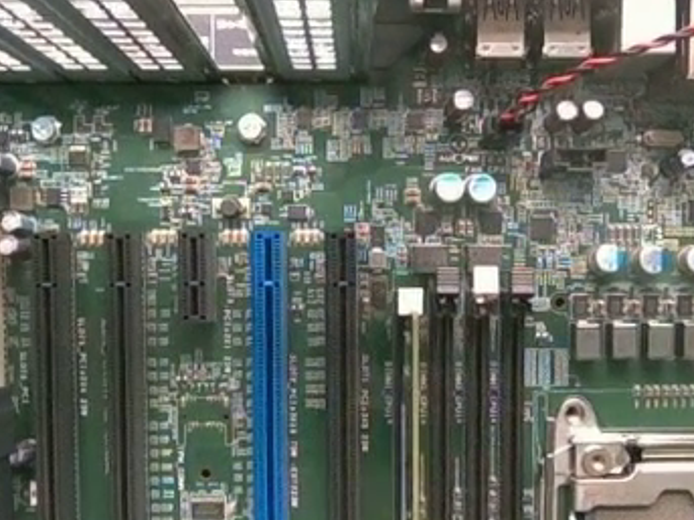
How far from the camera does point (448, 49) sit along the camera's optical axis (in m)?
0.220

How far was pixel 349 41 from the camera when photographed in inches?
7.57

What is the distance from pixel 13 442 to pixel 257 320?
2.88 inches

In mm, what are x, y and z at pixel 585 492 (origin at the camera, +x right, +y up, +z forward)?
(68, -66, 222)

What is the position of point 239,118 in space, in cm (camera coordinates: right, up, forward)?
(-3.0, 4.0, 23.0)

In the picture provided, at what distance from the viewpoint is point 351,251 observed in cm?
22.2

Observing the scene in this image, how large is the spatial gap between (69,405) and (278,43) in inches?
4.59

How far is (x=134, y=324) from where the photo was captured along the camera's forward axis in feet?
0.728

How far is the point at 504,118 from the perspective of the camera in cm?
20.9

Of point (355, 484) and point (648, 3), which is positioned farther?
point (355, 484)

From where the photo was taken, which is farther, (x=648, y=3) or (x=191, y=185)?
(x=191, y=185)

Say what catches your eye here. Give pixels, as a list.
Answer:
- ram (409,427)

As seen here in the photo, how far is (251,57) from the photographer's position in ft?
0.675

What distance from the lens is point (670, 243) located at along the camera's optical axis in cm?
22.8

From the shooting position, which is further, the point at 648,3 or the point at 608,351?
the point at 608,351

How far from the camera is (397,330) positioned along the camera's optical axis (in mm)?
227

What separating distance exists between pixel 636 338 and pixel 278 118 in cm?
12.0

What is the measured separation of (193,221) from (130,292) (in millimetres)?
27
